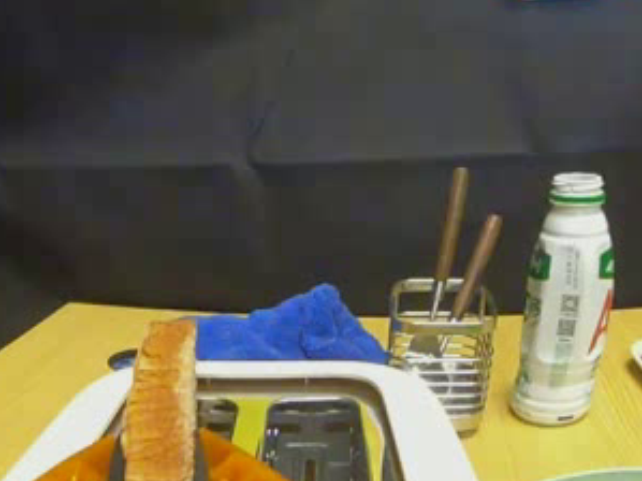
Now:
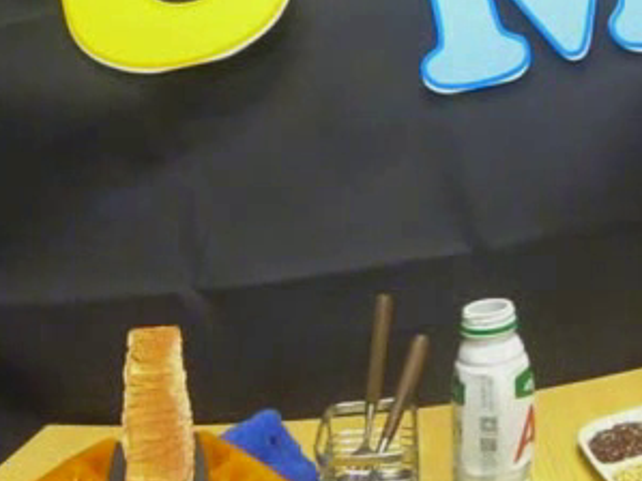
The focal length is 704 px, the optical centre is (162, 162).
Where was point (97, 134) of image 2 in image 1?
[161, 3]
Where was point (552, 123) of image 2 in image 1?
[621, 42]
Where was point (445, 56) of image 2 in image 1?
out of view
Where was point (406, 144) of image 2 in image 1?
[478, 42]
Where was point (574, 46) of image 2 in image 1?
out of view
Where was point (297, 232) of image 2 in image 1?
[359, 119]
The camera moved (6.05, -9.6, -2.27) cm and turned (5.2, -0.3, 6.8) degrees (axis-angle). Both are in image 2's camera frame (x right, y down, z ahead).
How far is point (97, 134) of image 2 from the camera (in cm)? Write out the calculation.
Same point in image 1: (161, 3)
Lens distortion: too large to triangulate
Estimated depth ≈ 79.3 cm
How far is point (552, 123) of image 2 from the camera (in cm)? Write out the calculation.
Same point in image 1: (621, 42)
Lens distortion: too large to triangulate
Estimated depth ≈ 63.4 cm
